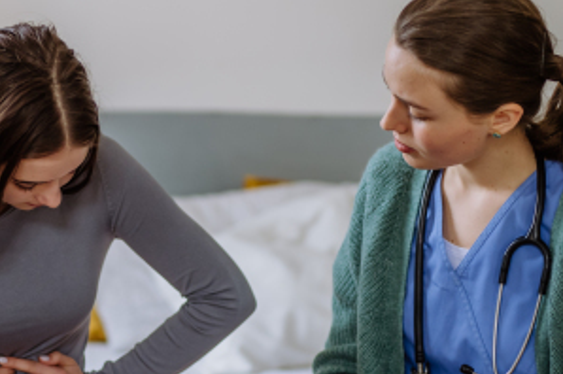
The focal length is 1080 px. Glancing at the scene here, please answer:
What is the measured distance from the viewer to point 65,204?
151 cm

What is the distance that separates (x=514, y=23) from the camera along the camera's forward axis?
1.34m

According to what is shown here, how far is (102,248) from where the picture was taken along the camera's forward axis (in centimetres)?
155

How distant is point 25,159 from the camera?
134 cm

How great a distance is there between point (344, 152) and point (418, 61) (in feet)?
5.51

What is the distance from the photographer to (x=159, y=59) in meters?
2.98

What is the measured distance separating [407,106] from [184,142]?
1.66 meters

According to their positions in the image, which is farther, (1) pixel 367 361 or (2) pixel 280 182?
(2) pixel 280 182

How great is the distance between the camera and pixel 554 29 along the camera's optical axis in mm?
3068

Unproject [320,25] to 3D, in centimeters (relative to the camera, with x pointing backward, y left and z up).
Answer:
(-301, -10, 44)

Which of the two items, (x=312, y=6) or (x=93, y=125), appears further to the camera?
(x=312, y=6)

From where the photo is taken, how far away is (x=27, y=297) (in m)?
1.45

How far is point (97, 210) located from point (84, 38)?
4.98ft

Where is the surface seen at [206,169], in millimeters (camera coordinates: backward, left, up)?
(-2990, 207, 49)

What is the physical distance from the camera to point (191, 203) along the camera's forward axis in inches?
109

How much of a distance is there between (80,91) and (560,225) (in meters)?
0.63

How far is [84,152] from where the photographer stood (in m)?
1.39

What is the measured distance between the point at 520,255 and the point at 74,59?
0.64 meters

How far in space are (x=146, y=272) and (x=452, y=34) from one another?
4.69ft

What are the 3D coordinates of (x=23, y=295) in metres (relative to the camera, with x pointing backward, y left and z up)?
(-1.45, 0.35, -0.15)
